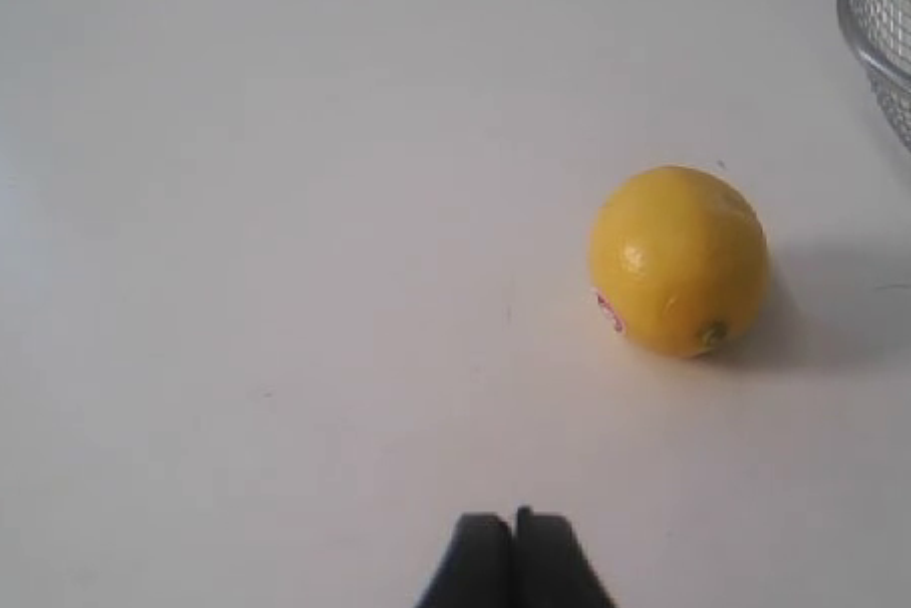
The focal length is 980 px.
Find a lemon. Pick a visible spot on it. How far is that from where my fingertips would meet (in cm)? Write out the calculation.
Where the fingertips would meet: at (513, 585), depth ≈ 12.0 cm
Lemon: at (677, 237), depth ≈ 29.0 cm
Ahead = object depth − fingertip depth = 29.0 − 12.0 = 17.0 cm
Right of the fingertips ≈ 5.1 cm
Down from the fingertips ≈ -5.7 cm
Distance = √(ahead² + right² + down²) = √(17.0² + 5.1² + (-5.7)²) = 18.6 cm
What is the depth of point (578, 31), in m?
0.505
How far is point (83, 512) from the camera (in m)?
0.292
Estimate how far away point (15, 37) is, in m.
0.552
